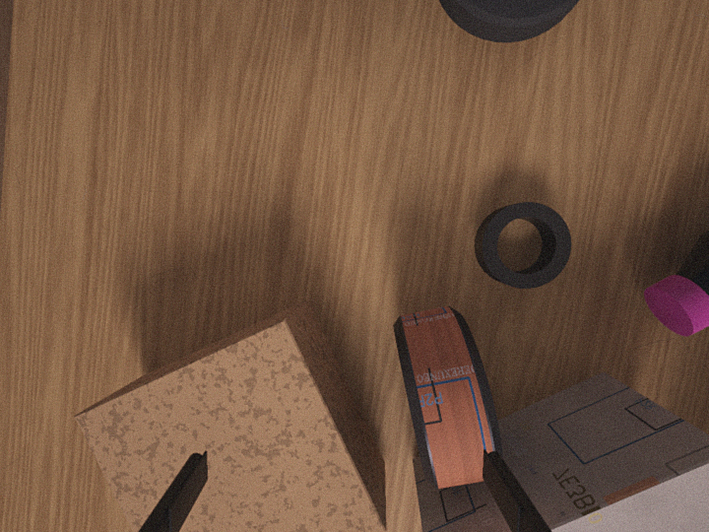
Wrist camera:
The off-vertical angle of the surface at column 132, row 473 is 90°.
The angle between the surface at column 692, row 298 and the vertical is 63°.
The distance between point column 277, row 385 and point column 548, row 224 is 169 mm.
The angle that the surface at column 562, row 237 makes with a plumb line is 90°.
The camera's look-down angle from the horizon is 84°.
